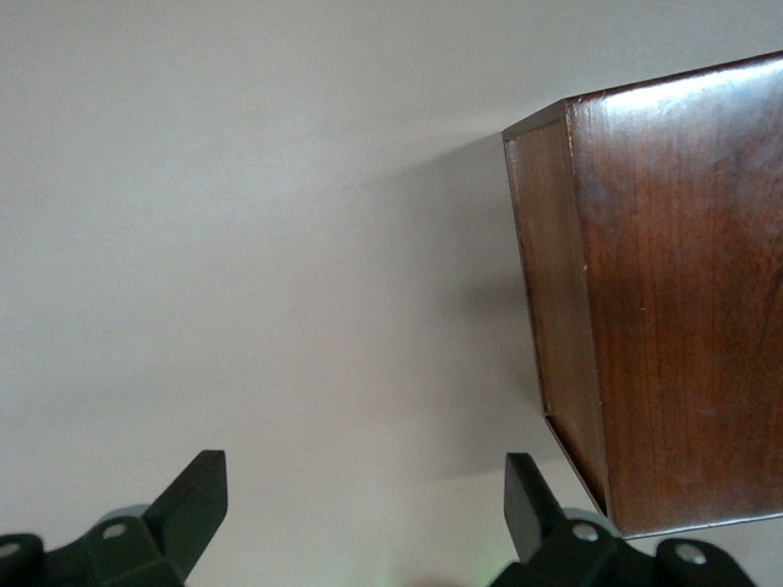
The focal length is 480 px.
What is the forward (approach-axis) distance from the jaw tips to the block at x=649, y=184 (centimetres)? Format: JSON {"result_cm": 16.4}
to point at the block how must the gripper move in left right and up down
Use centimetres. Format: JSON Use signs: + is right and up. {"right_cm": 18.0, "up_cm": 12.6}
